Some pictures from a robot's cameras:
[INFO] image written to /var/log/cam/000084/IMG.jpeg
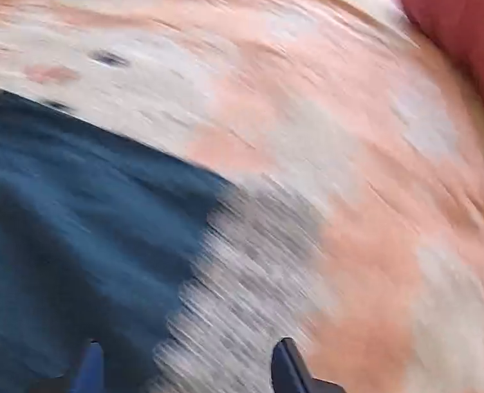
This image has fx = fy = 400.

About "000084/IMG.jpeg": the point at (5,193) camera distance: 242mm.
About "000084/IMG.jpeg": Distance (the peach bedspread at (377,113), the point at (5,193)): 398mm.
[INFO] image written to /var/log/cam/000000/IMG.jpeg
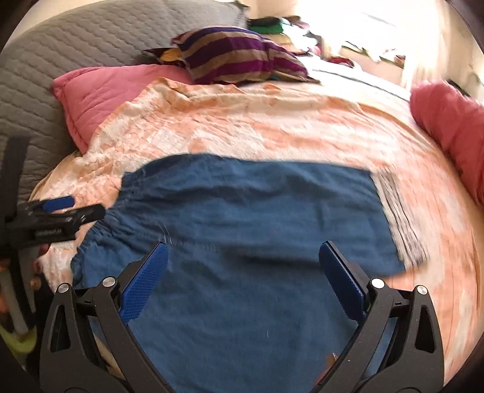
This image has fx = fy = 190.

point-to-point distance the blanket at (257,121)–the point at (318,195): 265mm.
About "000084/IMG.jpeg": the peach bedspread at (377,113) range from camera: 448mm.
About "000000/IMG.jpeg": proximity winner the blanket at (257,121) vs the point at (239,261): The point at (239,261).
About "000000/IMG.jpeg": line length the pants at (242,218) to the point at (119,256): 170mm.
